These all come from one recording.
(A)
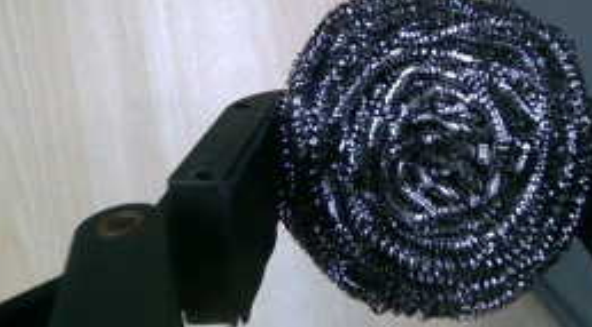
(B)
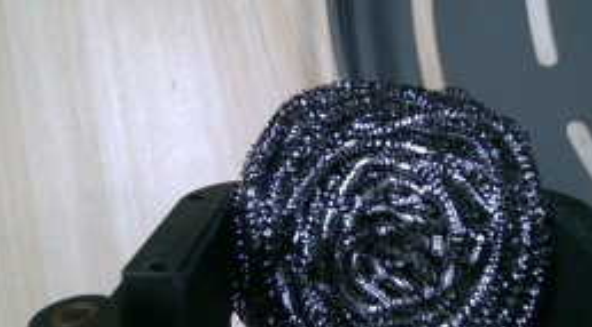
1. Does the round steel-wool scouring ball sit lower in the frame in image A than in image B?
no
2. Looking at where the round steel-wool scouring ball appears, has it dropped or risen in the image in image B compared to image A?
dropped
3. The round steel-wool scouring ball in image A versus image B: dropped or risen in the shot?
risen
